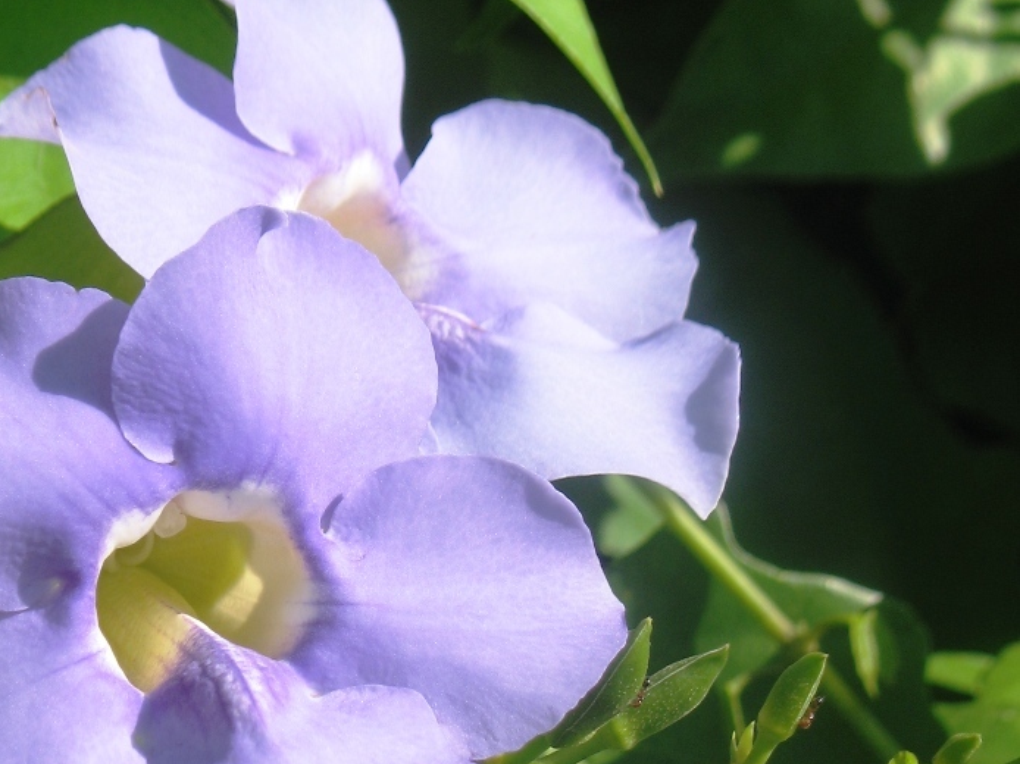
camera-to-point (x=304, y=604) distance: 20.0 cm
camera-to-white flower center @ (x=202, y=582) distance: 21.7 cm
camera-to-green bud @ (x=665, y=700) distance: 20.9 cm
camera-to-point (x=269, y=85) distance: 21.6 cm
